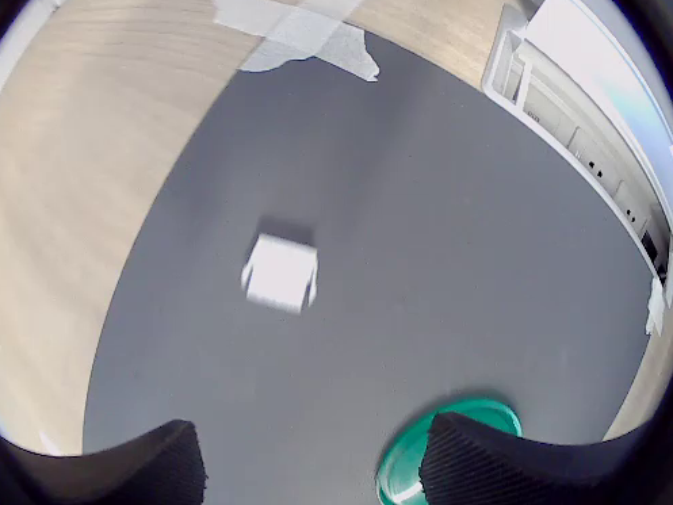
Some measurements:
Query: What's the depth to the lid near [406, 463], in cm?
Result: 16 centimeters
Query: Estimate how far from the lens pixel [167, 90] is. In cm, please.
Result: 17 centimeters
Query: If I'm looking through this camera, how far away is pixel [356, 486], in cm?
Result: 16 centimeters
